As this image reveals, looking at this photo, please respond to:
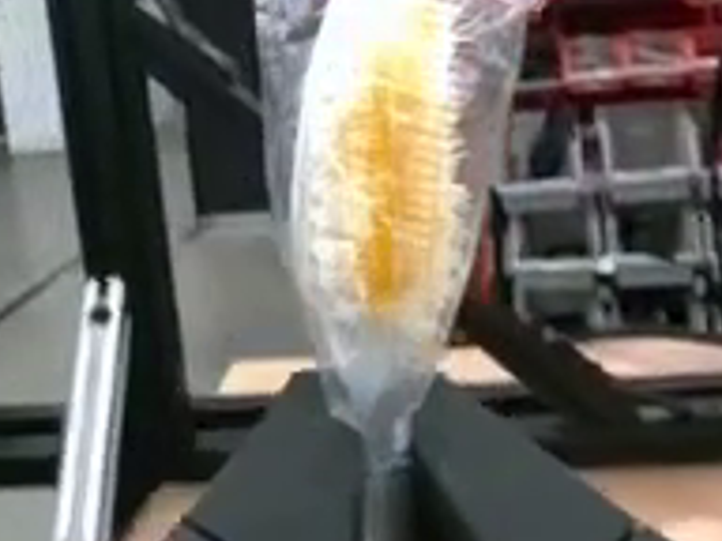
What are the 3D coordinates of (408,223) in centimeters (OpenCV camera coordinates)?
(0.4, -0.4, 10.4)

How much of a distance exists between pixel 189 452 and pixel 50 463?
0.237 ft

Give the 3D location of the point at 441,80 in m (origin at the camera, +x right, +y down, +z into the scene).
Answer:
(0.007, -0.017, 0.106)

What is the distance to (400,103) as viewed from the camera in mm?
105

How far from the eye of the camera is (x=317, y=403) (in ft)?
0.326

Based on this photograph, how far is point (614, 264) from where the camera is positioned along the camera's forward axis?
212.9 cm

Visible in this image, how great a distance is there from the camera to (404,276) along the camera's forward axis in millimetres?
103

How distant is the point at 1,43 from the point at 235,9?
1684mm

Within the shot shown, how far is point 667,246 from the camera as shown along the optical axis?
2123 mm

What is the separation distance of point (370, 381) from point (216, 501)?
25mm

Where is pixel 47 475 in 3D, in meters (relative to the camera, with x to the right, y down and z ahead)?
(-0.160, 0.104, 0.610)

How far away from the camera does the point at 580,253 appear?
7.120 ft

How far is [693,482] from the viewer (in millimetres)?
557

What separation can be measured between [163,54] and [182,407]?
17.2 centimetres

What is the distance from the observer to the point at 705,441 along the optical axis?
1.874 feet

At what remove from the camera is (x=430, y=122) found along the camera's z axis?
0.346 feet
